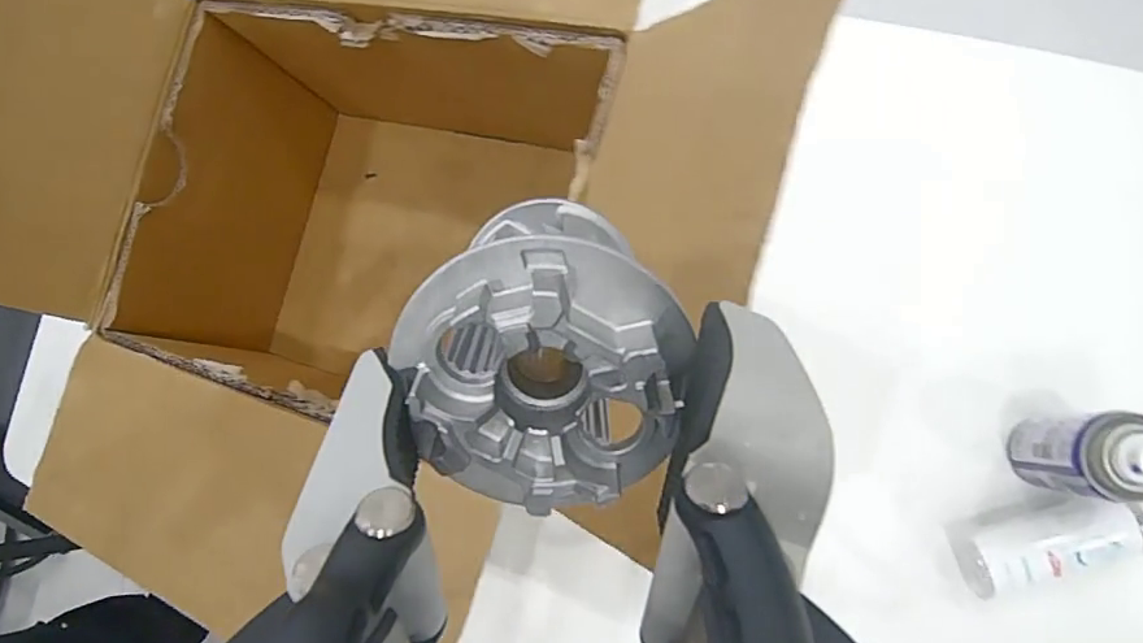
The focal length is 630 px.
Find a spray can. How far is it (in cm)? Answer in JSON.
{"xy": [1122, 456], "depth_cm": 27.9}
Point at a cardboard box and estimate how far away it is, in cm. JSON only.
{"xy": [407, 42], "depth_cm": 38.5}
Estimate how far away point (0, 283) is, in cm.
37.4
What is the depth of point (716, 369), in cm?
10.3
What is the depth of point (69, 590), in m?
1.270
